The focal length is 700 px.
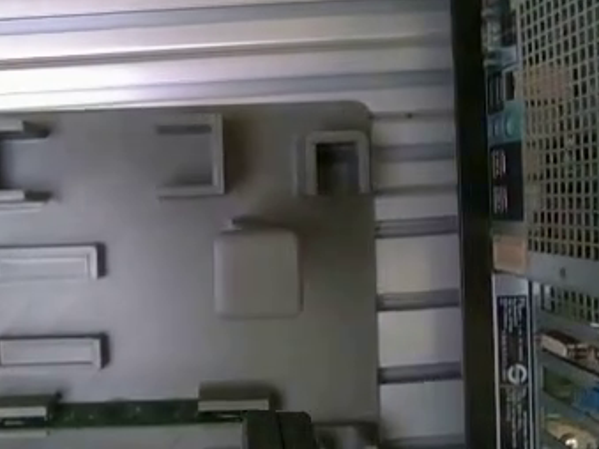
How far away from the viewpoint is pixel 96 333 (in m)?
0.354

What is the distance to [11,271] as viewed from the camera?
34.3 cm

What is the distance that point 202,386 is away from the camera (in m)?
0.363

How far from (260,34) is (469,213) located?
14.3 cm

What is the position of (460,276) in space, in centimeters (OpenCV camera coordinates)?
(8.2, 2.7, 37.1)

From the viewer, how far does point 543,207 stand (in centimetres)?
30.9

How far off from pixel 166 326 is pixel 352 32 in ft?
0.602

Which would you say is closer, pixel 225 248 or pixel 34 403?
pixel 225 248

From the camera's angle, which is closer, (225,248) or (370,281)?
(225,248)

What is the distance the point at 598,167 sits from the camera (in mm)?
265

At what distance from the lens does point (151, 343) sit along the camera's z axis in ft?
1.176

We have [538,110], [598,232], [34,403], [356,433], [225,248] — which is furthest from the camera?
[356,433]

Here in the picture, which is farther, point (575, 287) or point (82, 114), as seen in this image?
point (82, 114)

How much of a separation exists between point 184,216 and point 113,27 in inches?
4.26

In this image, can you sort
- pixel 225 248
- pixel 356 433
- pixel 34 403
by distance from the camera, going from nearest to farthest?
pixel 225 248
pixel 34 403
pixel 356 433

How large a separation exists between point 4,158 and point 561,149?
10.43 inches

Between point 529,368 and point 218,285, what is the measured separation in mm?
208

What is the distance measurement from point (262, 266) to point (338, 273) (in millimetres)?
148

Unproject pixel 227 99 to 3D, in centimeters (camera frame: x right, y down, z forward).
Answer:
(-3.9, -6.6, 36.8)

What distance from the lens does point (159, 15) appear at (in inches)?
14.31

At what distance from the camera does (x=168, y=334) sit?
36.0cm

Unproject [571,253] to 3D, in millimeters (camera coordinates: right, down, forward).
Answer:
(107, 12, 288)

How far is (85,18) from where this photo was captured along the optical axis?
1.180 ft
